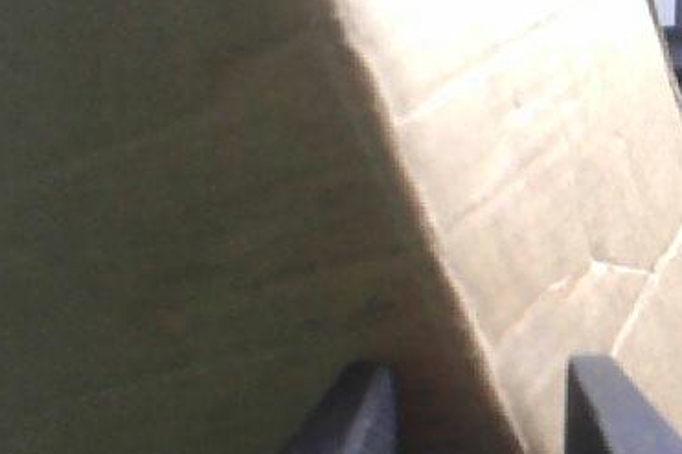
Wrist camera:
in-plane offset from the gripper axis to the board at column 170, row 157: 39 mm to the left; 35 mm up
